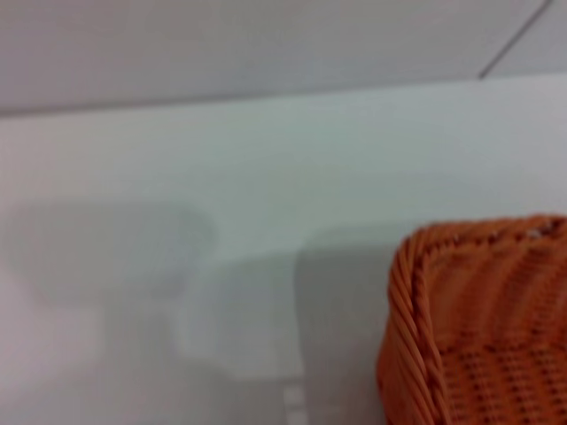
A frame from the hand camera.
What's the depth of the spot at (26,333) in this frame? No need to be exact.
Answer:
27 cm or so.
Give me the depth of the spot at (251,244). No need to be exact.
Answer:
The spot at (251,244) sits about 31 cm away.
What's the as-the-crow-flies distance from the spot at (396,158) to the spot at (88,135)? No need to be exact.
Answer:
19 cm
